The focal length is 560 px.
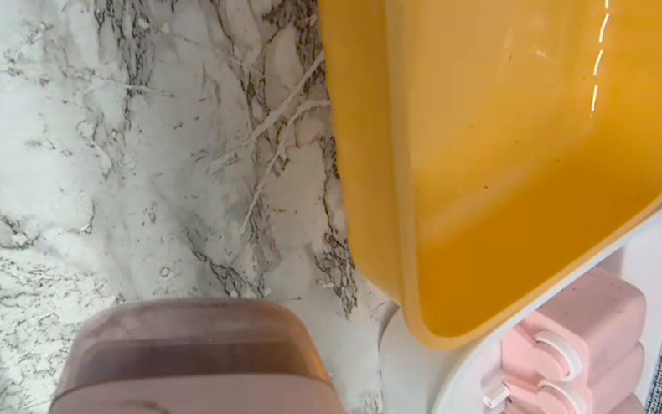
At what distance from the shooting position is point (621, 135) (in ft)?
1.412

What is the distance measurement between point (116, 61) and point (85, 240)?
0.250 ft

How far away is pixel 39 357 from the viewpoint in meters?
0.242

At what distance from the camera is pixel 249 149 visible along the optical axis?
28.2 centimetres

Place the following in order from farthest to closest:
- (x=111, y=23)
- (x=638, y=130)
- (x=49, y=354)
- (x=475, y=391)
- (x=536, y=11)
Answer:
1. (x=475, y=391)
2. (x=638, y=130)
3. (x=536, y=11)
4. (x=49, y=354)
5. (x=111, y=23)

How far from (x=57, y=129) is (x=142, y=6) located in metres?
0.059

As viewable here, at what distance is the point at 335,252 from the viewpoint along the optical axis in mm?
347

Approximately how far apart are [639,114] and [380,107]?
0.245m

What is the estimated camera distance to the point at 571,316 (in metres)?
0.429

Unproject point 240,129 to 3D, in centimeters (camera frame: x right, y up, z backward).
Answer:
(-4.5, 3.5, -27.5)

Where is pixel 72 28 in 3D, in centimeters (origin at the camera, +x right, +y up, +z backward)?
(-10.1, 6.6, -20.8)

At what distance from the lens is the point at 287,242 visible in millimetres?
320

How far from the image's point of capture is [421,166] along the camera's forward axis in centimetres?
36.8

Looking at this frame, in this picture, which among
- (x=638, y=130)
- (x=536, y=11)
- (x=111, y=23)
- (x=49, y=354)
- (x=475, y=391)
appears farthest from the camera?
(x=475, y=391)

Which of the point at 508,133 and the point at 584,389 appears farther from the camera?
the point at 584,389

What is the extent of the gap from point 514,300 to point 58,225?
0.827ft

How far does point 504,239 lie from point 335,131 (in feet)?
0.505

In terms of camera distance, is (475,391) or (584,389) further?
(475,391)

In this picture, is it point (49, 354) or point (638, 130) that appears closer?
point (49, 354)

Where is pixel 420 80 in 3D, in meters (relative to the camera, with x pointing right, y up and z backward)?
(0.045, 0.065, -0.340)

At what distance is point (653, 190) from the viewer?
412mm

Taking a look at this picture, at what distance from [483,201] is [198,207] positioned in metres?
0.216

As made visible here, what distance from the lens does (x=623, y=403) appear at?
1.626 feet
